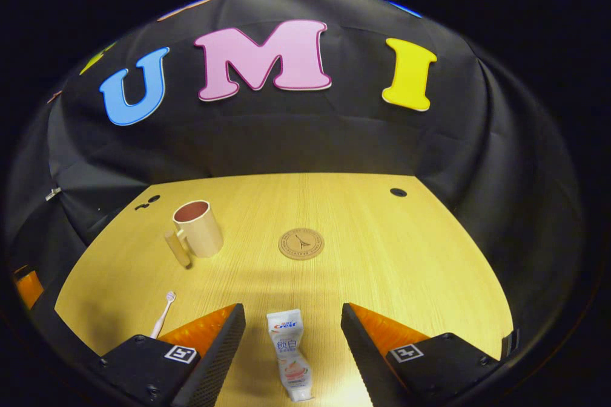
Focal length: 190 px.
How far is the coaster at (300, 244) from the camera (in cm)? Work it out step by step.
Physical size ≈ 9.2 cm
Edges: (278, 245), (323, 242)
Apparent size = √((323 − 278)² + (245 − 242)²) = 45 px
Distance from the camera = focal length × physical size / apparent size = 190 × 9.2 / 45 = 38.8 cm
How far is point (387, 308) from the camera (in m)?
0.251
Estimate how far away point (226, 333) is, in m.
0.095
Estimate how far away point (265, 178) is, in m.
0.674
